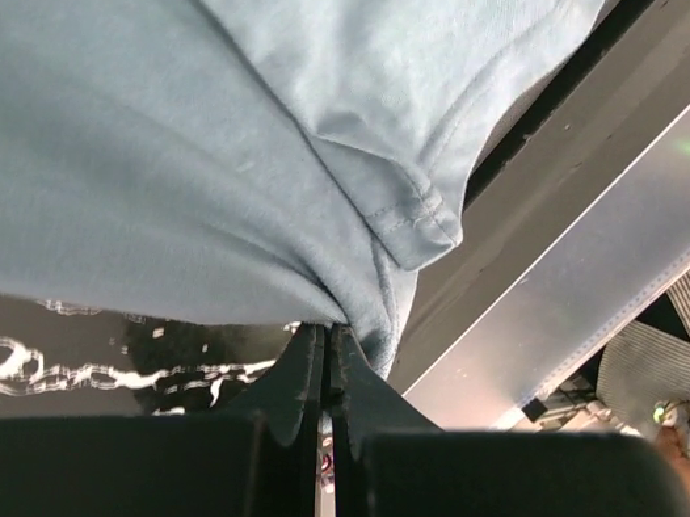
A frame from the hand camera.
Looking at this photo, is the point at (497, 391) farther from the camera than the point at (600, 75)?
Yes.

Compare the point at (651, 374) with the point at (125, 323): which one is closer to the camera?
The point at (125, 323).

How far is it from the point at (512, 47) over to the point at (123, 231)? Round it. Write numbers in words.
Fourteen centimetres.

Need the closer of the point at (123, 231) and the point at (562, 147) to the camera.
The point at (123, 231).

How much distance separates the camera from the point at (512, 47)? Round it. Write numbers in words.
Eighteen centimetres.

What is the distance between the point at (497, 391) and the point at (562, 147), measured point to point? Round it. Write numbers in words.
Thirty-seven centimetres.

